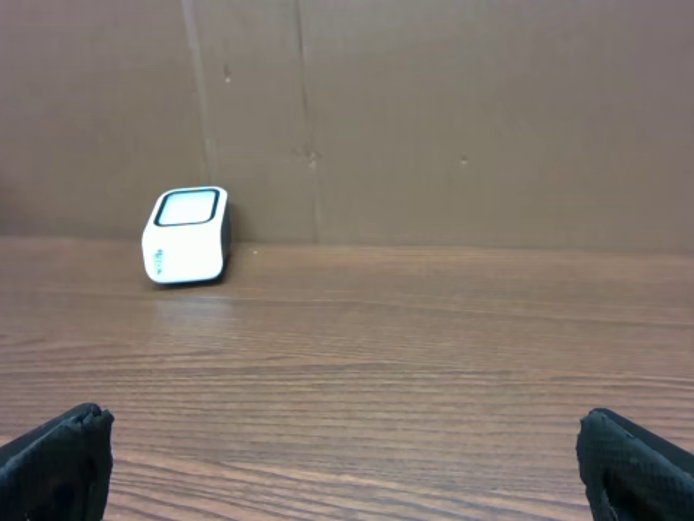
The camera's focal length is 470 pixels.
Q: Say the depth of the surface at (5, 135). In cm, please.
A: 68.8 cm.
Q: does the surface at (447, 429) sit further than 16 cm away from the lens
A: Yes.
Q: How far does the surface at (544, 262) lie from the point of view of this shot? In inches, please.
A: 22.4 in.
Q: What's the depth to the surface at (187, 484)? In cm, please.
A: 30.8 cm.
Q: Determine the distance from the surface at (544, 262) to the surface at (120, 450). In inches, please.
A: 19.1 in.
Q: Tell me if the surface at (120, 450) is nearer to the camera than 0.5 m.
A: Yes.
